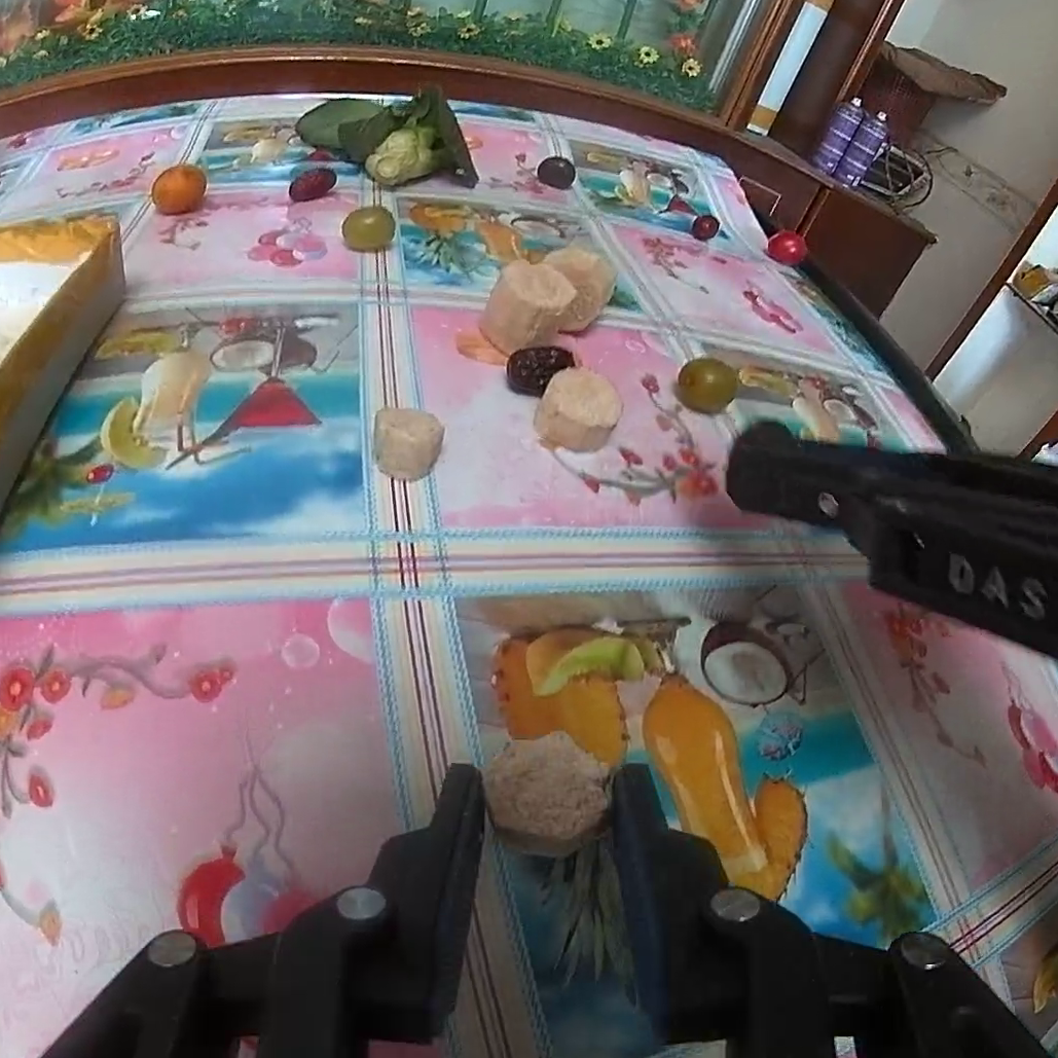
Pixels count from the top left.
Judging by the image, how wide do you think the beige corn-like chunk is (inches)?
0.9

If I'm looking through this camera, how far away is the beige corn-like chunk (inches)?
4.4

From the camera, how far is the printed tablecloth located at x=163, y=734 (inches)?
5.0

